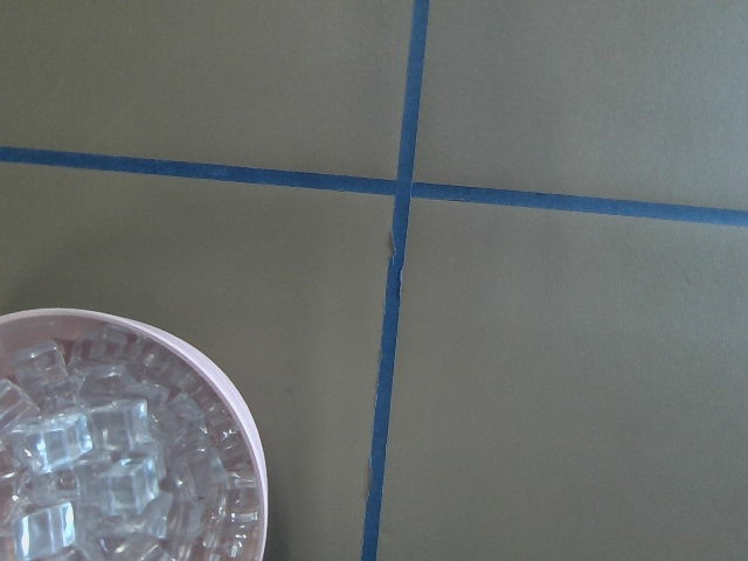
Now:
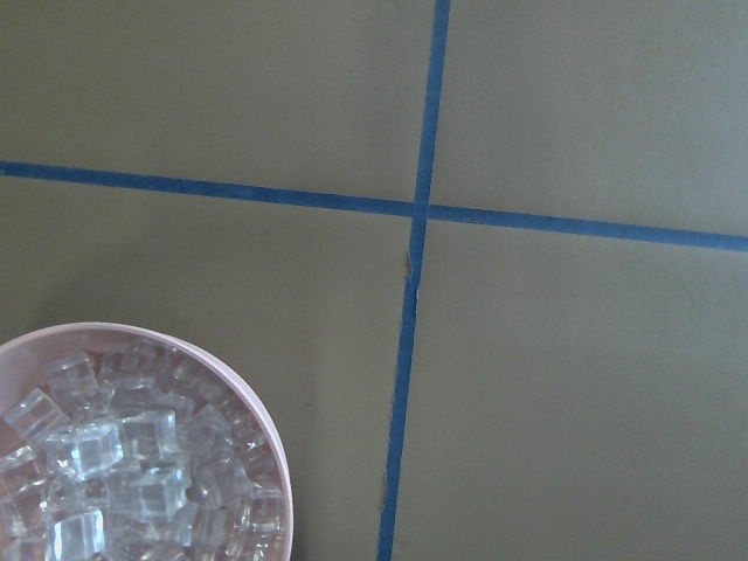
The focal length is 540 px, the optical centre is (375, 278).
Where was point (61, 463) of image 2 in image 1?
[30, 454]
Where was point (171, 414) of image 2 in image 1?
[142, 403]
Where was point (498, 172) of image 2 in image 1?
[484, 147]
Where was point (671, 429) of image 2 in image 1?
[666, 412]
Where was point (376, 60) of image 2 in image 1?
[355, 30]
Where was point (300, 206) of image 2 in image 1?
[278, 185]
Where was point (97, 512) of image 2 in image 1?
[67, 505]
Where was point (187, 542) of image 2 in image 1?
[161, 534]
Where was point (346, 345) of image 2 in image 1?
[328, 329]
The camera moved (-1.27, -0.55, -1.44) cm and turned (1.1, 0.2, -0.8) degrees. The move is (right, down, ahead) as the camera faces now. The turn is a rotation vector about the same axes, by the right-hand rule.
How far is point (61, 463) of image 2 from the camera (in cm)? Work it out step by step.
Same point in image 1: (30, 454)
Lens distortion: small
Without the rotation = (30, 454) rotated by (-1.1, -0.2, 0.8) degrees = (23, 461)
Parallax in x = 23 - 61 = -38 px
Pixels from centre = 23 - 375 = -352 px
Depth = (focal length * move right - pixels from centre * move ahead) / parallax = (540 * (-1.27) - (-352) * (-1.44)) / (-38) = (-685.8 - 506.88) / (-38) = -1192.68 / (-38) = 31.4 cm
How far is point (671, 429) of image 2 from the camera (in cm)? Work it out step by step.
Same point in image 1: (666, 412)
Lens distortion: small
Without the rotation = (666, 412) rotated by (-1.1, -0.2, 0.8) degrees = (663, 427)
Parallax in x = 663 - 671 = -8 px, too small to triangulate
Depth: about 36.9 cm
